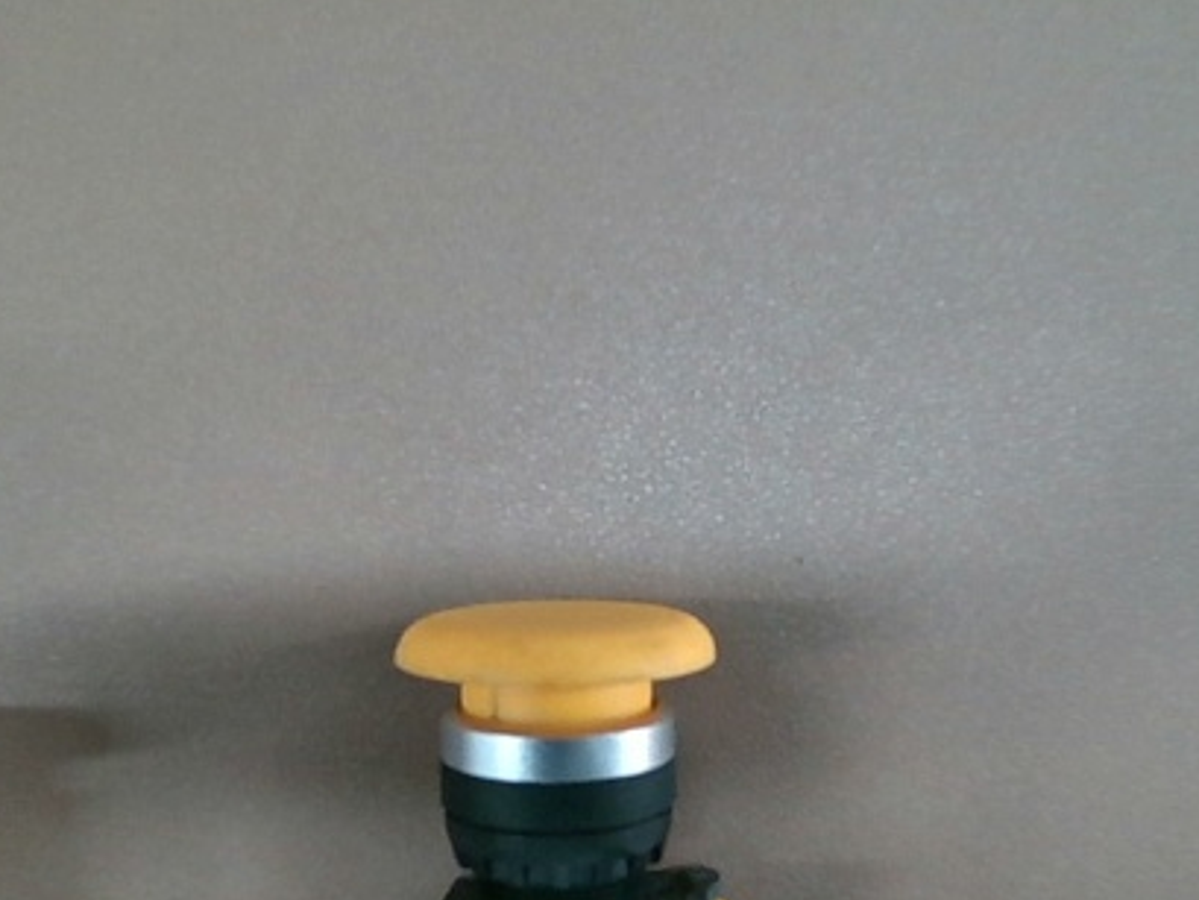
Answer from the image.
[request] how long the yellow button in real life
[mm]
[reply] Approximately 39 millimetres.
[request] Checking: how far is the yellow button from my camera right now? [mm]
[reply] Approximately 141 millimetres.
